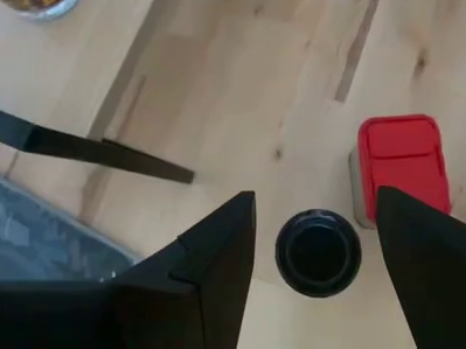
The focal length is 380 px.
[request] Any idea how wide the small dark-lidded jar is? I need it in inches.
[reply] 1.7 inches
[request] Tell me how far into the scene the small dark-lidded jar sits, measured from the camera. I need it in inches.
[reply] 7.5 inches
